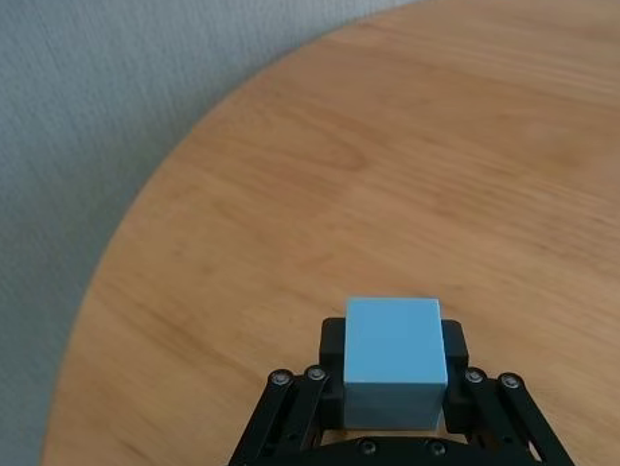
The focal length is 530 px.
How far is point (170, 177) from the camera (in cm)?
27.2
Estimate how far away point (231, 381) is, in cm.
18.6
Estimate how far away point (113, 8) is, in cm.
31.3
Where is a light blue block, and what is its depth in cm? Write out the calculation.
Pixel: (396, 376)
Endpoints: (395, 298), (395, 428)
Span in the image = 428 - 298 = 130 px
Physical span ≈ 3.9 cm
Depth = focal length × physical span / span in the image = 530 × 3.9 / 130 = 15.9 cm
